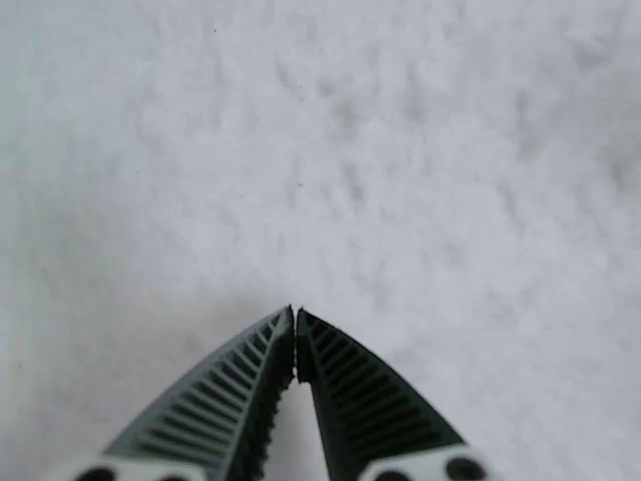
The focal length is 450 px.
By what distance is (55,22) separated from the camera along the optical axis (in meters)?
0.195

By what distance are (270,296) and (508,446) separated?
0.297ft

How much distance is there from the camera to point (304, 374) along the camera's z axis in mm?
118

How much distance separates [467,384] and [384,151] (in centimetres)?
8.5

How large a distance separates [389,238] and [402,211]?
1.1 cm

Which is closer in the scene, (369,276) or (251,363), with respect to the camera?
(251,363)

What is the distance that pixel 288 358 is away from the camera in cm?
12.2

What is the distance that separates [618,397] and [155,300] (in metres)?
0.157

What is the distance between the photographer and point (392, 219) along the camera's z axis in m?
0.162

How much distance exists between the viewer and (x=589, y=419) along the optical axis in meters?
0.140

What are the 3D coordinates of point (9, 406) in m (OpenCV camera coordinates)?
(-0.113, 0.060, 0.165)

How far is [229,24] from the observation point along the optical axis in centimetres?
18.2

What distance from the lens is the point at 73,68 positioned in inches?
7.47

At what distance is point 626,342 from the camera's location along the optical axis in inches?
5.61

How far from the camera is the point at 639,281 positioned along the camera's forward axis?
146 millimetres

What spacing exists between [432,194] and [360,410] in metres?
0.091

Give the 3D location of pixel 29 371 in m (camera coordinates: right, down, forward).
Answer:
(-0.107, 0.047, 0.167)

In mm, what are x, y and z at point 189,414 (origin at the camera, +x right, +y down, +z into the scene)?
(-26, 34, 91)

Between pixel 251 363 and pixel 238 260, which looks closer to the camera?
pixel 251 363

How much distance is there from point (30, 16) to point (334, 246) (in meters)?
0.168

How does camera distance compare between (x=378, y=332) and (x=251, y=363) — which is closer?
(x=251, y=363)
